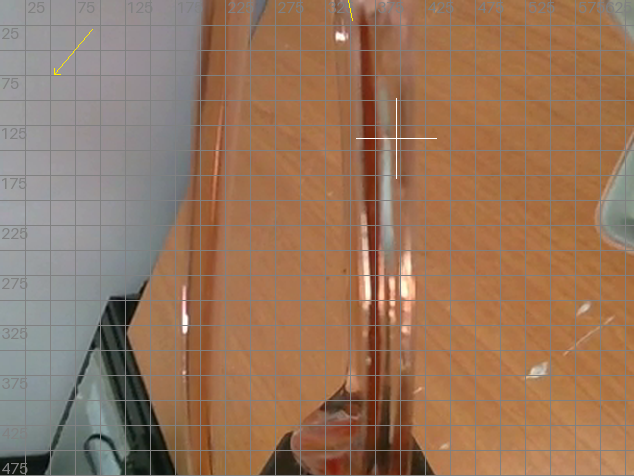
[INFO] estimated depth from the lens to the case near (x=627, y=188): 25.9 centimetres
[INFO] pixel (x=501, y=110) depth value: 33.4 centimetres
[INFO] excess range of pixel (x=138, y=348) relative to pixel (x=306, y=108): 19.0 centimetres
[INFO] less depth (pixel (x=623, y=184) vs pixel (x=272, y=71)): Pixel (x=623, y=184)
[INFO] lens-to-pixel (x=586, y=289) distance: 27.8 centimetres
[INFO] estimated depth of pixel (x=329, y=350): 41.7 centimetres
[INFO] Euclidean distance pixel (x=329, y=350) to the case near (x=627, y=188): 22.5 centimetres
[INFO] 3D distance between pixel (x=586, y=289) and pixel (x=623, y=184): 5.1 centimetres
